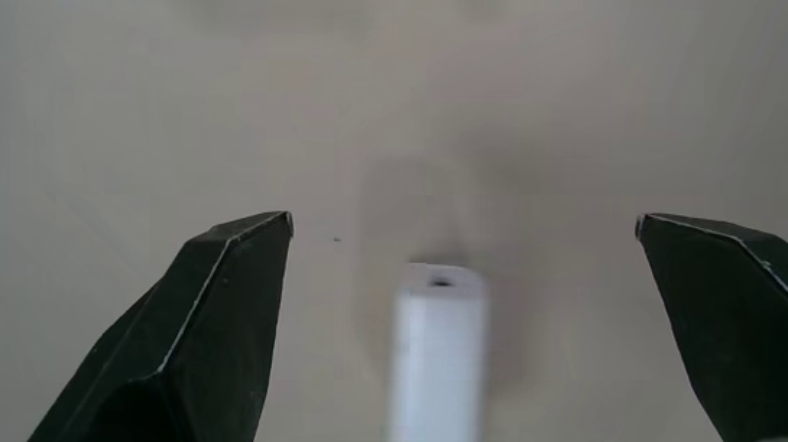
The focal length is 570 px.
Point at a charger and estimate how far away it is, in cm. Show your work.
Location: (437, 374)
Edge pixels: (391, 377), (483, 384)
Size in pixels = √((483 - 391)² + (384 - 377)²) = 92 px
Physical size ≈ 2.4 cm
Depth = focal length × physical size / size in pixels = 570 × 2.4 / 92 = 14.9 cm
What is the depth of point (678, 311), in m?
0.091
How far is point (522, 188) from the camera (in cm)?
17.7
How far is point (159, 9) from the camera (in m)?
0.170
